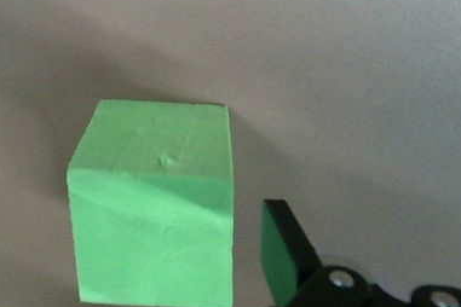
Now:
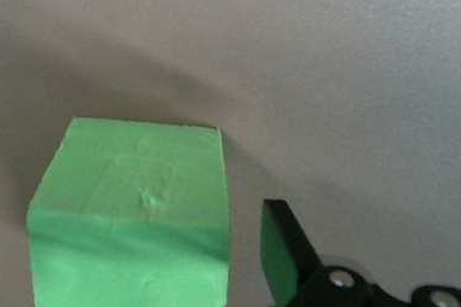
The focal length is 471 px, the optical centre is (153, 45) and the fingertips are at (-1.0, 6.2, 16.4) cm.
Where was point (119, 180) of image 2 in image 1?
[140, 146]
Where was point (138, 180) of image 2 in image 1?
[157, 146]
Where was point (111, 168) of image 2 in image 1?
[134, 137]
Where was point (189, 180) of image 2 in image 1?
[199, 145]
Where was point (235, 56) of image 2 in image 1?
[238, 42]
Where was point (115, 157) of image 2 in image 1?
[137, 129]
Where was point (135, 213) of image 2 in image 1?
[155, 170]
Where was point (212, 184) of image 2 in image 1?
[219, 148]
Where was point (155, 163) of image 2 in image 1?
[171, 133]
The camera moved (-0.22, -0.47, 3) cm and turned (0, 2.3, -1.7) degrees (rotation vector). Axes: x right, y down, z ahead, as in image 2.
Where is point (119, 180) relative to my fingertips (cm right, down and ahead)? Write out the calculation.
Same point in image 1: (140, 146)
Lens distortion: small
Corrected for the turn = (140, 146) rotated by (0, -2.3, 1.7) degrees = (118, 145)
Shift in y = 145 − 180 = -35 px
Pixels from centre = 145 − 45 = 100 px
Depth = (focal length × move down − pixels from centre × move ahead) / shift = (471 × (-0.47) − 100 × 3) / (-35) = (-221.37 − 300) / (-35) = -521.37 / (-35) = 14.9 cm
Right of the camera = (x − centre x) × depth / focal length = (119 − 153) × 14.9 / 471 = -1.1 cm
Down from the camera = (y − centre y) × depth / focal length = (180 − 45) × 14.9 / 471 = 4.3 cm
Offset = (right, down, depth) − fingertips = (-1.1, 4.3, 14.9) − (-1.0, 6.2, 16.4) = (-0.1, -1.9, -1.5) cm
Would closing now pinch that exact spot? no
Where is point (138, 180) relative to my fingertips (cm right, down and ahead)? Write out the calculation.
Same point in image 1: (157, 146)
Lens distortion: small
Corrected for the turn = (157, 146) rotated by (0, -2.3, 1.7) degrees = (135, 146)
Shift in y = 146 − 180 = -34 px
Pixels from centre = 146 − 45 = 101 px
Depth = (focal length × move down − pixels from centre × move ahead) / shift = (471 × (-0.47) − 101 × 3) / (-34) = (-221.37 − 303) / (-34) = -524.37 / (-34) = 15.4 cm
Right of the camera = (x − centre x) × depth / focal length = (138 − 153) × 15.4 / 471 = -0.5 cm
Down from the camera = (y − centre y) × depth / focal length = (180 − 45) × 15.4 / 471 = 4.4 cm
Offset = (right, down, depth) − fingertips = (-0.5, 4.4, 15.4) − (-1.0, 6.2, 16.4) = (0.5, -1.8, -1.0) cm
Would closing now pinch that exact spot? no
